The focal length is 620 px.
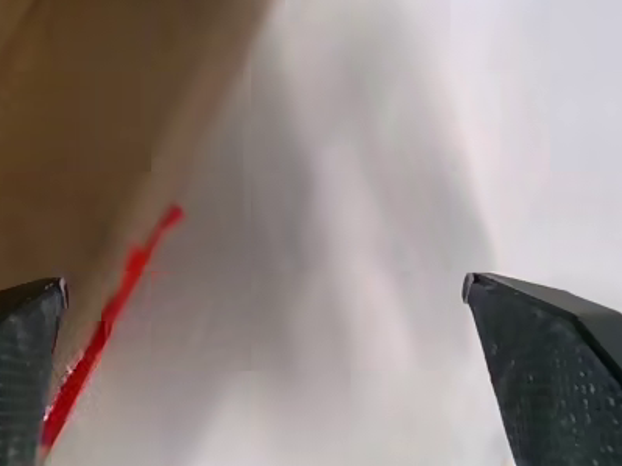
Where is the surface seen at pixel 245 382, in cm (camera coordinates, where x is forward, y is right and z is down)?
(13.0, -1.4, 3.2)

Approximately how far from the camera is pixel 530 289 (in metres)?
0.09

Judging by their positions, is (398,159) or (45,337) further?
(398,159)

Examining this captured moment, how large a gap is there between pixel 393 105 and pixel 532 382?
2.82 inches

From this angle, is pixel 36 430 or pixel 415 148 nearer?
pixel 36 430

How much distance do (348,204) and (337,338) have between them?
2.9 centimetres

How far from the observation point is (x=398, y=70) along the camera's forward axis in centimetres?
13.8

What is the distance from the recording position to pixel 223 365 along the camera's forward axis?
0.13m

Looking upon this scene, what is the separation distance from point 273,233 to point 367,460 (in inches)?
1.99

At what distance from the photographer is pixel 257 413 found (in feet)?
0.42

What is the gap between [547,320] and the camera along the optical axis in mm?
82

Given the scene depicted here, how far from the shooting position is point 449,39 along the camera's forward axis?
138mm

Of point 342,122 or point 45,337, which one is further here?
point 342,122

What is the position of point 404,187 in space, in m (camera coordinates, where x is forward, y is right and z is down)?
(0.133, 0.019, -0.009)

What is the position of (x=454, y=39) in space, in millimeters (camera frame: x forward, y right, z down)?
(138, 31, -42)

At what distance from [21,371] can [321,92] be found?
90 millimetres

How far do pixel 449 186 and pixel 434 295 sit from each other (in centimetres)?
2.3

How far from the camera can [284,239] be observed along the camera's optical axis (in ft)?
0.44

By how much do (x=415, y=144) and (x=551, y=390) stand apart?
68mm

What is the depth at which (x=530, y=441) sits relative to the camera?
84mm

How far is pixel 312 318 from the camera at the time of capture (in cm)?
13.0
